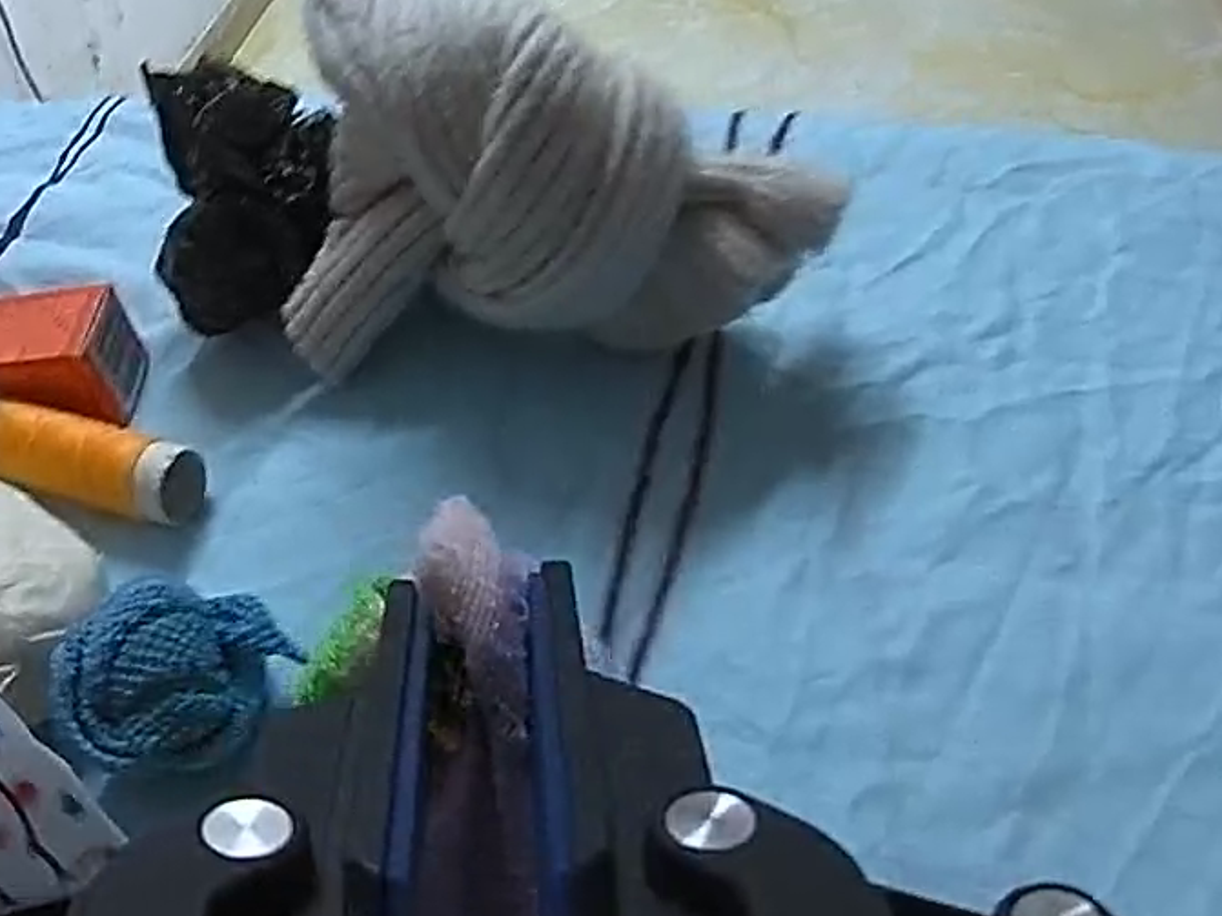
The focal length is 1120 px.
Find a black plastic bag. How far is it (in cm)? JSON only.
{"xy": [241, 215], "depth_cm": 23.7}
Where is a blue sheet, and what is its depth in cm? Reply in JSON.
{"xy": [1106, 479], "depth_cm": 18.0}
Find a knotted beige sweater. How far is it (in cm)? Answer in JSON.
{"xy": [541, 206], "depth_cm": 19.2}
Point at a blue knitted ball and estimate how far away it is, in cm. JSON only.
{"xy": [168, 671], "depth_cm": 16.3}
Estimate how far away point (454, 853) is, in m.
0.114
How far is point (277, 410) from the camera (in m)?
0.236
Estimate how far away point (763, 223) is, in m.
0.195
